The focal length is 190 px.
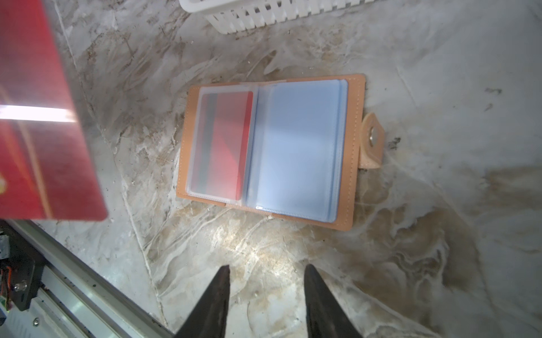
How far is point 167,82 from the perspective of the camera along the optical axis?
0.687ft

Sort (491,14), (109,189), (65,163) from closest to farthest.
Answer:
(65,163)
(491,14)
(109,189)

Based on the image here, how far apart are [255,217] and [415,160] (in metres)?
0.121

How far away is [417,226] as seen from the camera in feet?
0.395

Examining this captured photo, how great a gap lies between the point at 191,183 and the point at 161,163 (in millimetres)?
56

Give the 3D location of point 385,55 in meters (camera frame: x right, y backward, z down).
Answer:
(0.085, -0.135, -0.075)

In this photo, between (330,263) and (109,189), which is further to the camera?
(109,189)

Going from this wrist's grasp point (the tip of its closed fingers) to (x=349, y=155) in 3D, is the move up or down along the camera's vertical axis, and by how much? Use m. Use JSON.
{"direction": "up", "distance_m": 0.059}

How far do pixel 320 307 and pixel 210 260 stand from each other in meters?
0.128

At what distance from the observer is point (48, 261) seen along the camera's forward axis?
0.259 meters

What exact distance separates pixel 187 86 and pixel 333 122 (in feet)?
0.500

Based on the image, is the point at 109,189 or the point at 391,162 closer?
the point at 391,162

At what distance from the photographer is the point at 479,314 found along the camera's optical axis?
0.107m

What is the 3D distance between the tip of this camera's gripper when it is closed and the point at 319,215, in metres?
0.058

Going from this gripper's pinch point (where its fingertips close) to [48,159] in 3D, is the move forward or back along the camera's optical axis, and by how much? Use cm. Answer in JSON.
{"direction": "back", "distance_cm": 4.0}

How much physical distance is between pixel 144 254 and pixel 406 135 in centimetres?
25.6

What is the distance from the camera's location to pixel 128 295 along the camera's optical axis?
0.666 ft

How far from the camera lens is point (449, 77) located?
12.1 centimetres

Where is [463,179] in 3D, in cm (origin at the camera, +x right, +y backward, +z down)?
(11.8, -11.4, 0.7)

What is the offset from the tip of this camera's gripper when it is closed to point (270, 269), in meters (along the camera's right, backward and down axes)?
(0.002, -0.056, 0.025)

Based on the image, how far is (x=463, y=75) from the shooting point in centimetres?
11.9

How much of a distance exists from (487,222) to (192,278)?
0.714 ft

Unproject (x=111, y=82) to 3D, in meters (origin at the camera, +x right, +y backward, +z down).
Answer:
(-0.200, -0.245, -0.103)

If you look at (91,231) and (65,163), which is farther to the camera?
(91,231)

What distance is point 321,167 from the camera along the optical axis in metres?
0.138

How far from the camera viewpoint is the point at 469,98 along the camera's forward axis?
11.7cm

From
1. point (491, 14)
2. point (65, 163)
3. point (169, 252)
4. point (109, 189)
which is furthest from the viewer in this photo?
point (109, 189)
